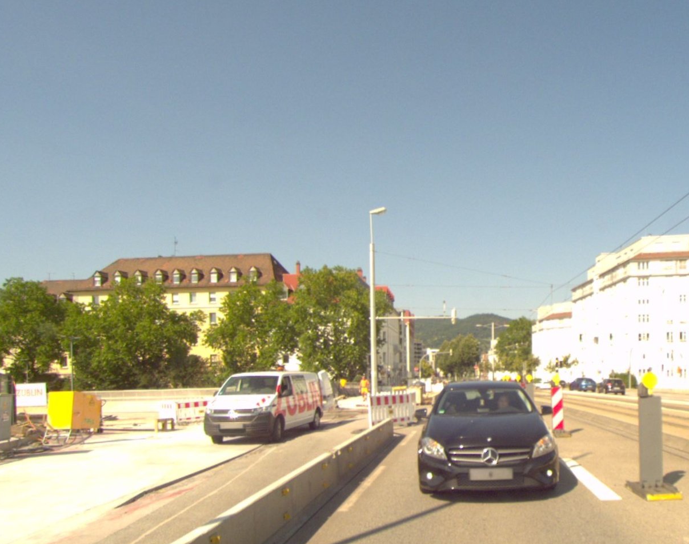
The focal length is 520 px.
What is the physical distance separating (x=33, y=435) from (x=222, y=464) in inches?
368

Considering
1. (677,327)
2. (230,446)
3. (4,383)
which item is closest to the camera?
(230,446)

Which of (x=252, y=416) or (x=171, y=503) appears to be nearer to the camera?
(x=171, y=503)

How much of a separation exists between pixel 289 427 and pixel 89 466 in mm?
4873

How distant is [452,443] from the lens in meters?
5.78

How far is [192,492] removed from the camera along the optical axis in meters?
8.86

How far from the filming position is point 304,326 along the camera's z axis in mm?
64035

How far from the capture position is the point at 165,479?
1018 centimetres

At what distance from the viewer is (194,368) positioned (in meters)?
71.8

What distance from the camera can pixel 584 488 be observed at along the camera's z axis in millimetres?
6326

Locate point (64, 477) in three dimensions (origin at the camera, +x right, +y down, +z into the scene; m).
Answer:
(-5.14, 3.97, 10.73)

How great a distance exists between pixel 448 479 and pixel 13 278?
293 ft

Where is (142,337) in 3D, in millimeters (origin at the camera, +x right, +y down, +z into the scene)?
(-23460, 8605, 70423)

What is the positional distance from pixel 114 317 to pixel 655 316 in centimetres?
7449

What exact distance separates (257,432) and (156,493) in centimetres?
502

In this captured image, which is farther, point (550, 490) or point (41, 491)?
point (41, 491)

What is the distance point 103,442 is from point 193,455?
19.3ft

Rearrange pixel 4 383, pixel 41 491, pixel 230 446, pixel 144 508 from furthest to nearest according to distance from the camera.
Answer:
pixel 4 383 → pixel 230 446 → pixel 41 491 → pixel 144 508

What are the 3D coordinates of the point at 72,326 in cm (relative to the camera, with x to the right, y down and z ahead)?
(-3261, 767, 7454)

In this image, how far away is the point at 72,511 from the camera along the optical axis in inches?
311

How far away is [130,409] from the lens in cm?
4215

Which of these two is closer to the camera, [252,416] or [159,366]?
[252,416]

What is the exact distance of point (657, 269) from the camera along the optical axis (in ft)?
237
